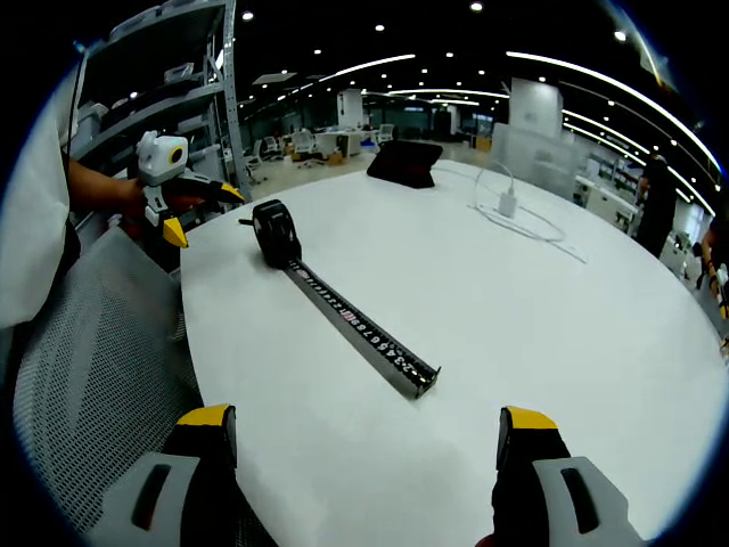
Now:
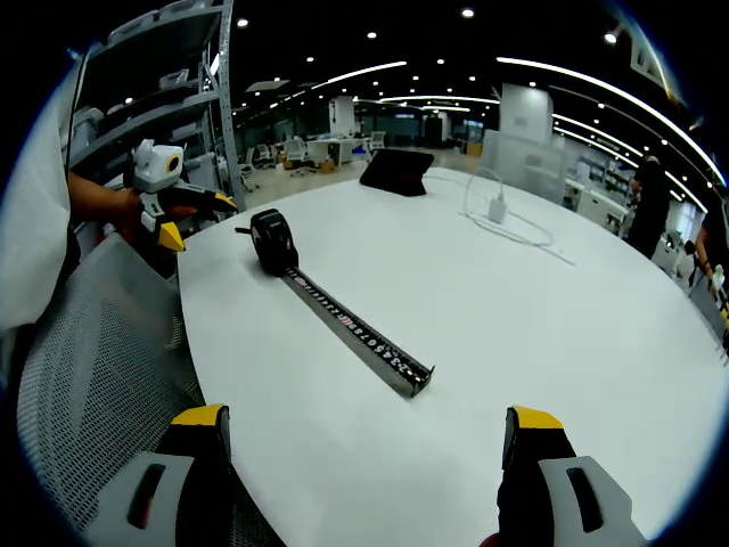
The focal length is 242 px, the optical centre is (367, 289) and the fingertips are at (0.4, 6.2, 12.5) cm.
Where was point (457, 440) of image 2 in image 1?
[460, 442]
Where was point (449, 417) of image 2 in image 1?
[453, 419]
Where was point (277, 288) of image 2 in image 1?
[279, 281]
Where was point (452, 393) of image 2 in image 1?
[457, 394]
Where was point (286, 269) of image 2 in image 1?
[288, 261]
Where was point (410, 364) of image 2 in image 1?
[415, 363]
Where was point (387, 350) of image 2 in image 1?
[391, 348]
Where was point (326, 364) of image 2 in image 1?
[328, 360]
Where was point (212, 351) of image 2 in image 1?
[214, 346]
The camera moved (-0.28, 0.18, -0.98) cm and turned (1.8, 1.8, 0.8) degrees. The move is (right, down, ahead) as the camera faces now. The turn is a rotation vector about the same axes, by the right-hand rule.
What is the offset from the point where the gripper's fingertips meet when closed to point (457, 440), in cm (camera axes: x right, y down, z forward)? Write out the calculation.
Match in image 1: (460, 442)
Lens distortion: too large to triangulate
Depth by eye ≈ 14.6 cm
Right of the camera ≈ 6.7 cm
Down from the camera ≈ 11.3 cm
Offset = (right, down, depth) − fingertips = (6.7, 11.3, 14.6) − (0.4, 6.2, 12.5) = (6.3, 5.1, 2.1) cm
If I closed now, would that point be between the fingertips? no
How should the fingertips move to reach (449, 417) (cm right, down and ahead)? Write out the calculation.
Match in image 1: (453, 419)
Lens distortion: too large to triangulate
Depth by eye ≈ 16.2 cm
Right of the camera ≈ 6.4 cm
Down from the camera ≈ 10.0 cm
Offset = (right, down, depth) − fingertips = (6.4, 10.0, 16.2) − (0.4, 6.2, 12.5) = (6.0, 3.8, 3.7) cm
If I closed now, would that point be between the fingertips? no
